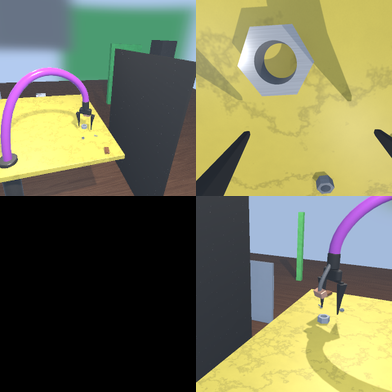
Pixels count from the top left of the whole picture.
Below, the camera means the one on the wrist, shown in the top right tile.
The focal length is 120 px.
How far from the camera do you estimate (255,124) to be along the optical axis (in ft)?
0.355

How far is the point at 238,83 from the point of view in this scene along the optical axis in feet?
0.313

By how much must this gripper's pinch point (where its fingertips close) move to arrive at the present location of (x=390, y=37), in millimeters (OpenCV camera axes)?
(54, -65, -2)

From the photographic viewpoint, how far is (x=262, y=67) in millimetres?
82

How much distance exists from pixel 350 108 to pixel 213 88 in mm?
113

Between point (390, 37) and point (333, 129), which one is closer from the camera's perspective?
point (390, 37)

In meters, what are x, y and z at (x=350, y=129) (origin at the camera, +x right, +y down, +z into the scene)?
(0.051, 0.028, 0.106)

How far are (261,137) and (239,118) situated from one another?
27 mm

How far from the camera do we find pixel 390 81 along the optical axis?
0.293 ft

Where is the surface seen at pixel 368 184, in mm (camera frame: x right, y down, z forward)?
(84, 98, 130)

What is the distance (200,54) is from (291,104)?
0.250ft

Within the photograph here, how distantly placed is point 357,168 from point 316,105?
87mm

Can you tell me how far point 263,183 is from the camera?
5.33 inches

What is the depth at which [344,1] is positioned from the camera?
7.3 cm

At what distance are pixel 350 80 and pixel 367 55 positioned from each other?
2.1 cm

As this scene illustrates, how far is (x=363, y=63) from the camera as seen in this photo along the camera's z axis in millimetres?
86

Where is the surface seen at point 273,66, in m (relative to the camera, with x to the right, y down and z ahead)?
(-0.016, -0.024, 0.089)

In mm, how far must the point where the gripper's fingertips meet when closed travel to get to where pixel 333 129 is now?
35

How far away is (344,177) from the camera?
0.127 meters

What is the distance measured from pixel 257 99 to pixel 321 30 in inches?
2.80

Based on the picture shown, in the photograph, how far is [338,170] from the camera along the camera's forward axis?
0.124m
